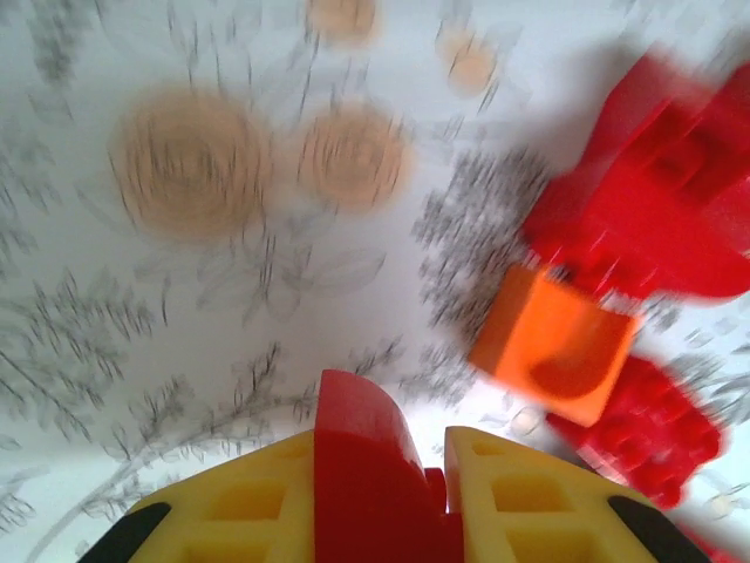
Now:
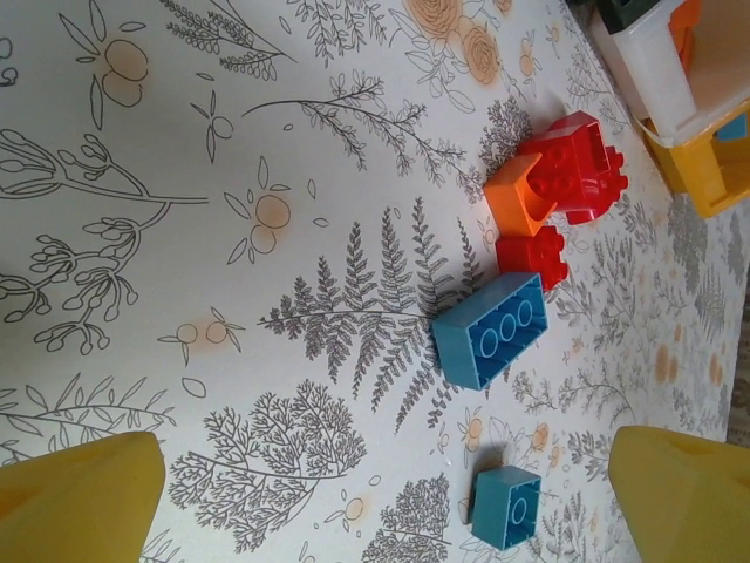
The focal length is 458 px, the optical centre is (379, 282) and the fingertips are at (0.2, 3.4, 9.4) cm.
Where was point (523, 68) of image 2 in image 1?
[465, 84]
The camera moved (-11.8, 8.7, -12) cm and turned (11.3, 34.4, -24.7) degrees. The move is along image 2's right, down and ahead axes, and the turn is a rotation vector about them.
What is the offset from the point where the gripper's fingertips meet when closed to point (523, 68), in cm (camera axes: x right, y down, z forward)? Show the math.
Same point in image 1: (465, 84)
Lens distortion: small
Without the rotation = (465, 84) rotated by (-11.3, -34.4, 24.7) degrees = (246, 173)
Parallax in x = 246 − 523 = -277 px
Pixels from centre = 246 − 379 = -133 px
Depth = (focal length × move right − pixels from centre × move ahead) ÷ parallax = (458 × (-11.8) − (-133) × (-12)) ÷ (-277) = (-5404.4 − 1596) ÷ (-277) = -7000.4 ÷ (-277) = 25.3 cm
Right of the camera = (x − centre x) × depth ÷ focal length = (523 − 379) × 25.3 ÷ 458 = 8.0 cm
Down from the camera = (y − centre y) × depth ÷ focal length = (68 − 282) × 25.3 ÷ 458 = -11.8 cm
From the fingertips = (right, down, depth) − fingertips = (8.0, -11.8, 25.3) − (0.2, 3.4, 9.4) = (7.8, -15.2, 15.9) cm
Between the fingers? no
